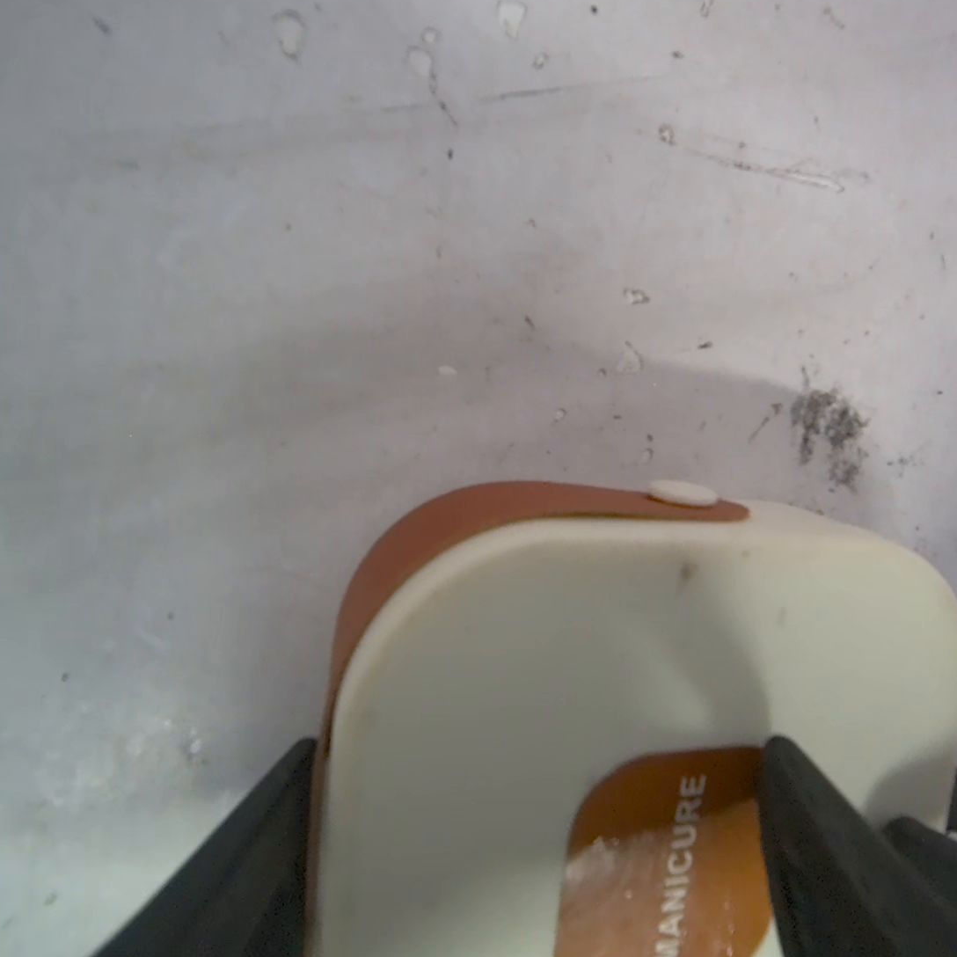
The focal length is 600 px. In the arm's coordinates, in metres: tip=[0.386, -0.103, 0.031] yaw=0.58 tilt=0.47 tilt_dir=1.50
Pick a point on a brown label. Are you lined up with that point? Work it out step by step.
Brown label: pixel (670, 869)
Where the gripper would land: (552, 773)
Offset right in the picture ≈ 0.016 m
Offset up in the picture ≈ -0.013 m
Picture right, in the arm's axes = (cos(yaw), sin(yaw)) = (cos(0.58), sin(0.58)) = (0.836, 0.548)
Picture up, in the arm's axes = (-sin(yaw), cos(yaw)) = (-0.548, 0.836)
Move = offset right × picture right + offset up × picture up = 0.016 × (0.836, 0.548) + (-0.013) × (-0.548, 0.836) = (0.020, -0.002) m
New position = tip + move = (0.386, -0.103) + (0.020, -0.002) = (0.406, -0.105) m
Distance to move = √(0.020² + (-0.002)²) = 0.02010 m
Lined up (within 0.02 m)? 0.02010 ≥ 0.02, so no
